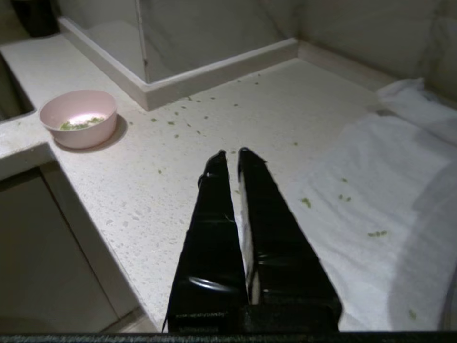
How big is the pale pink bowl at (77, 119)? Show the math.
Actual size ≈ 12.1 cm
Edges: (40, 119), (116, 119)
Apparent size = 116 − 40 = 76 px
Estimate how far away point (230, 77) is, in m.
0.649
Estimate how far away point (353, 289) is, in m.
0.316
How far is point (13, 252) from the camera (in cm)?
60.0
